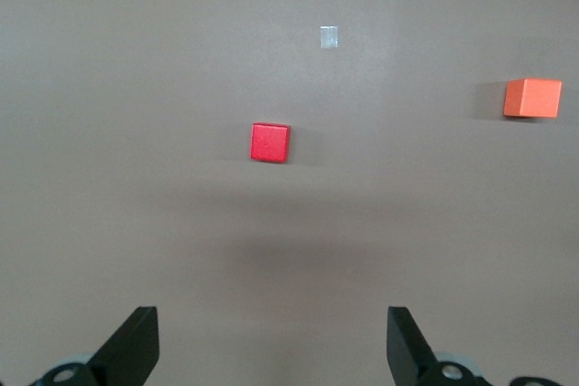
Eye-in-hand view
Any idea how wide the red block at column 269, row 138 is, in millimeters? Digits only. Answer: 52
What's the spatial distance between the red block at column 269, row 138 and the orange block at column 532, row 96, in millimeters? Digits only. Answer: 354
How far back from the lens is the orange block at column 532, row 96, in millimeters? Digits only. Answer: 511
